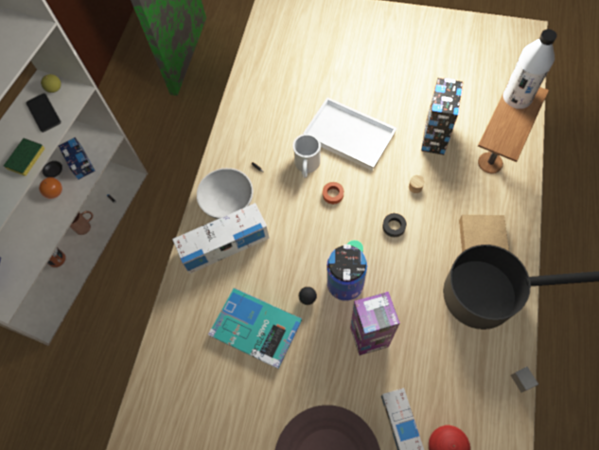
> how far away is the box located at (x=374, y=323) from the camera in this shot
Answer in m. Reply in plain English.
Estimated at 1.03 m.
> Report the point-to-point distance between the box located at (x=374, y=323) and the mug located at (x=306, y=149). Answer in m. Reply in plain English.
That's roughly 0.56 m.
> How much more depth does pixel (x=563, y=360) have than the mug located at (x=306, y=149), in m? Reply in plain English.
0.62 m.
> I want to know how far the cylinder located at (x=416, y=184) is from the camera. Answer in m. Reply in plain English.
It's about 1.35 m away.
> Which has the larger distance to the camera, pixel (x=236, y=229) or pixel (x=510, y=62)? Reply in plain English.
My answer is pixel (x=510, y=62).
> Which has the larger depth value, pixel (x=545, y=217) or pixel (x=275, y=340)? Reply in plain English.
Pixel (x=545, y=217), by depth.
